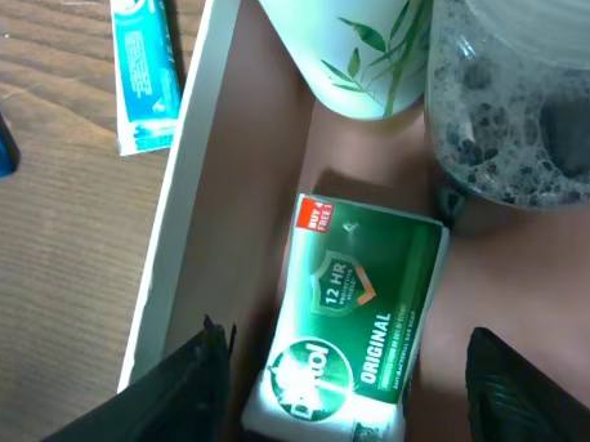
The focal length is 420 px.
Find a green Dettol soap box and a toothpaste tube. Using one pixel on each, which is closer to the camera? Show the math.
Green Dettol soap box: at (367, 250), depth: about 14.3 cm
Toothpaste tube: at (147, 75), depth: about 18.4 cm
Compare the depths: 14.3 < 18.4
Closer: green Dettol soap box
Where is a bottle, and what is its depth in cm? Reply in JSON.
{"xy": [567, 56], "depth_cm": 6.1}
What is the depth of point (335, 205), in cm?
14.8
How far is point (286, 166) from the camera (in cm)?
15.8
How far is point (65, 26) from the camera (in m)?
0.212
